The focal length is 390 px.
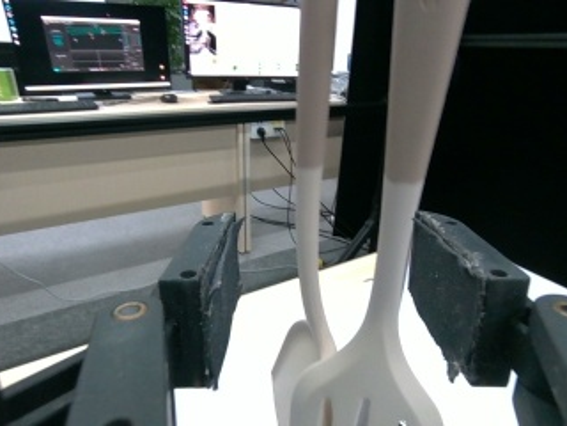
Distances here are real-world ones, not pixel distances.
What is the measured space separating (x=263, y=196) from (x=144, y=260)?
3.055 ft

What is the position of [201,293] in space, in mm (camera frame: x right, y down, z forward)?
(-15, 15, 72)

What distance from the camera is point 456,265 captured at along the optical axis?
0.081m

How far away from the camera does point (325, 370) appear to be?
19.4cm

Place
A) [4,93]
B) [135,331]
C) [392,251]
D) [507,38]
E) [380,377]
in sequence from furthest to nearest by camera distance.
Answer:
[4,93]
[507,38]
[380,377]
[392,251]
[135,331]

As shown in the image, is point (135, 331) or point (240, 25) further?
point (240, 25)

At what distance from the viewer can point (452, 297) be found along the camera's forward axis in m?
0.083

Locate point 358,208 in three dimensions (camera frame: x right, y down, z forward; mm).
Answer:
(343, -20, 1745)

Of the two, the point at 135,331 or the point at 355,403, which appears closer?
the point at 135,331

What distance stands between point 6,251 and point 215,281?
2366 millimetres

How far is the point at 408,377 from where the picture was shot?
177mm

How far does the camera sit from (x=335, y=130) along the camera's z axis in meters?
1.929

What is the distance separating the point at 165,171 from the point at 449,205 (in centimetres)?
117.7

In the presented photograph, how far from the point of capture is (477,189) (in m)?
1.376

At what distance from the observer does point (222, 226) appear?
0.095 metres

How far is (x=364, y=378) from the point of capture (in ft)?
0.602

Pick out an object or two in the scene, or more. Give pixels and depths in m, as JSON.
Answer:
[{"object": "spatula", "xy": [401, 220], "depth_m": 0.145}]

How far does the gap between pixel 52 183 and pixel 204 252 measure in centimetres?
163.0
